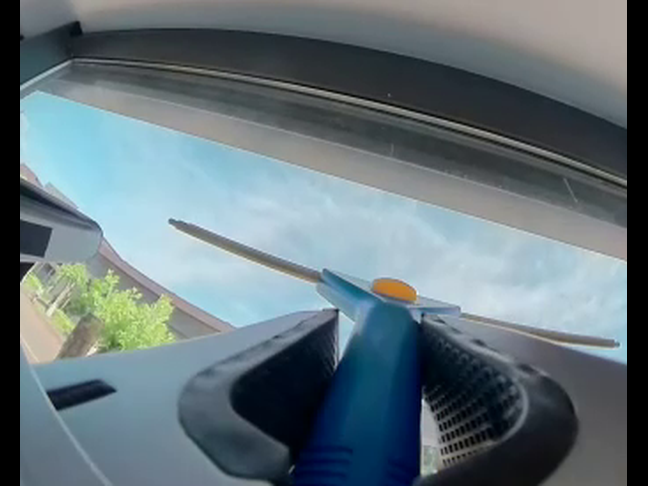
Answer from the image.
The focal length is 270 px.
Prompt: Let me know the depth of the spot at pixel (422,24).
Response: About 28.2 cm

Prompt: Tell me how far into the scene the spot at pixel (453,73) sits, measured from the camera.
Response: About 31.4 cm

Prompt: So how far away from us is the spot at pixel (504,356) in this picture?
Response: About 6.0 cm

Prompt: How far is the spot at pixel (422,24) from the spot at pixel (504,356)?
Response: About 41.5 cm

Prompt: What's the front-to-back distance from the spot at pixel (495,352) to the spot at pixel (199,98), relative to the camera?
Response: About 46.4 cm

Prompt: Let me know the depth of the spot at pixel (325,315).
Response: About 10.3 cm

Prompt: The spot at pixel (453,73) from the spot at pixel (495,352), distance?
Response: About 40.3 cm

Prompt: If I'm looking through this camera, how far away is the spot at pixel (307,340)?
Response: About 8.7 cm

